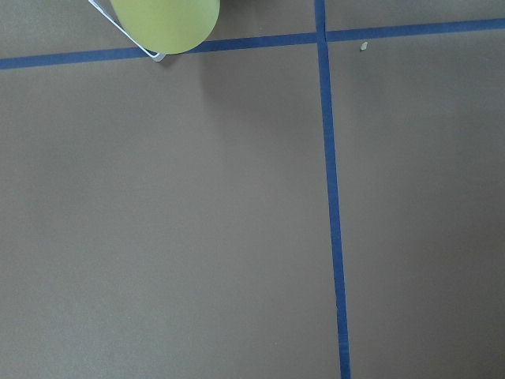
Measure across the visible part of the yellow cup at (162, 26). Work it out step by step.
Real span: about 6.1 cm
Endpoints: (123, 26), (213, 26)
Span in the image = 213 - 123 = 90 px
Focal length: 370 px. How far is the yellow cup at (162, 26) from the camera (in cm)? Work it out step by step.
Depth = focal length * real span / span in the image = 370 * 6.1 / 90 = 25.1 cm
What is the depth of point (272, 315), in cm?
36.6
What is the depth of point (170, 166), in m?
0.355
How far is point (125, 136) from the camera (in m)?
0.352
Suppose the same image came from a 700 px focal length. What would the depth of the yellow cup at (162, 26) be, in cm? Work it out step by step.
Depth = focal length * real span / span in the image = 700 * 6.1 / 90 = 47.4 cm
